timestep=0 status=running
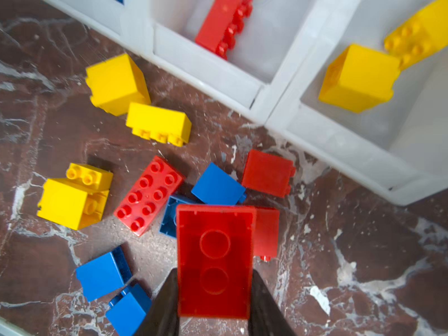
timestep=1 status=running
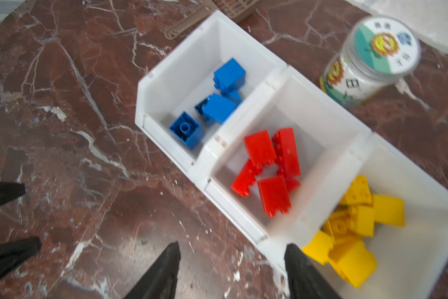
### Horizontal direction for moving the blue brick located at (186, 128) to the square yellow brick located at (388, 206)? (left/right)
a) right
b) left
a

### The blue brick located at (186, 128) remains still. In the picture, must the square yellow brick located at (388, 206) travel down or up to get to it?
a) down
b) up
b

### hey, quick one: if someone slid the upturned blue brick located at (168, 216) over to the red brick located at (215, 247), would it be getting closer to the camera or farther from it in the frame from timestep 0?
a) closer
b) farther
a

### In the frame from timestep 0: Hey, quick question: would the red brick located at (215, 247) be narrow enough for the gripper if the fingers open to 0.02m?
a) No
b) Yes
a

